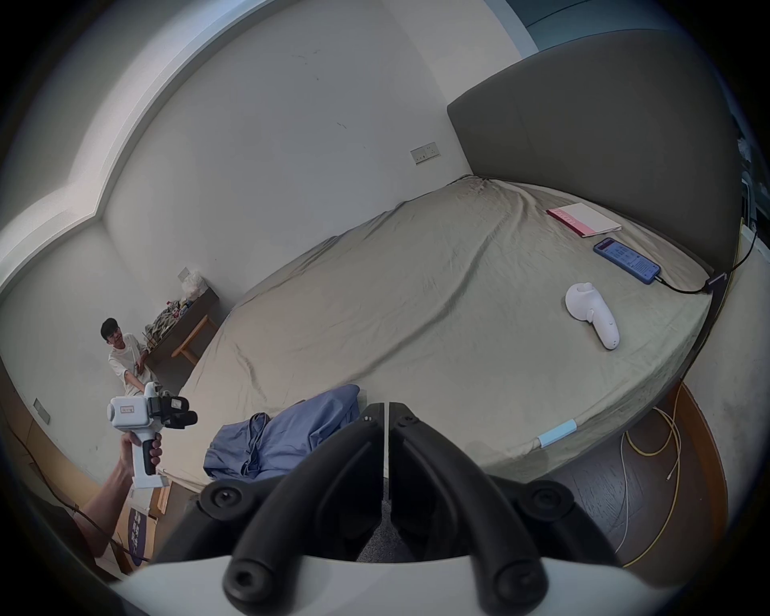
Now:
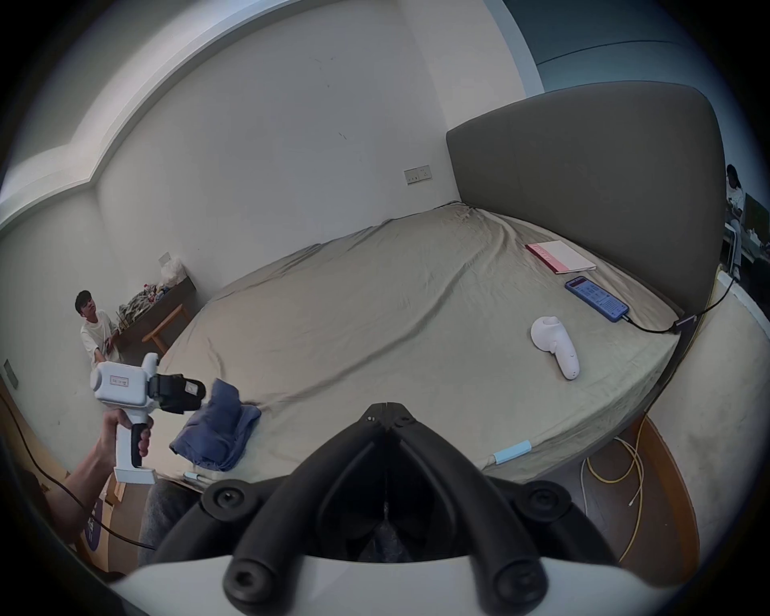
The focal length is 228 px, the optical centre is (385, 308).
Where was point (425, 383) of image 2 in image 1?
[461, 366]
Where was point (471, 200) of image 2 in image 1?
[483, 172]
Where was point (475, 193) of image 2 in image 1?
[487, 164]
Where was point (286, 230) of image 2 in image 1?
[300, 227]
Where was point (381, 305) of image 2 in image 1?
[406, 289]
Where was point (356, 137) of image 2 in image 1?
[355, 124]
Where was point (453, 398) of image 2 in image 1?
[492, 380]
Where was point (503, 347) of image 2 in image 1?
[539, 320]
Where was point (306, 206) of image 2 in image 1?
[317, 201]
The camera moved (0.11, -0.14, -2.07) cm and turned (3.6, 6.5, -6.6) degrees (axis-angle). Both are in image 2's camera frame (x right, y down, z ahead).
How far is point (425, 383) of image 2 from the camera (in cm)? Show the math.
Same point in image 1: (461, 366)
Lens distortion: small
With the camera's turn undone = (461, 366) rotated by (-3.6, -6.5, 6.6) degrees = (427, 386)
Disparity in y = 386 - 383 = 3 px, too small to triangulate
Depth ~ 36.8 cm
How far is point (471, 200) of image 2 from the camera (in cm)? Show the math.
Same point in image 1: (483, 172)
Lens distortion: too large to triangulate
Depth ~ 123.4 cm
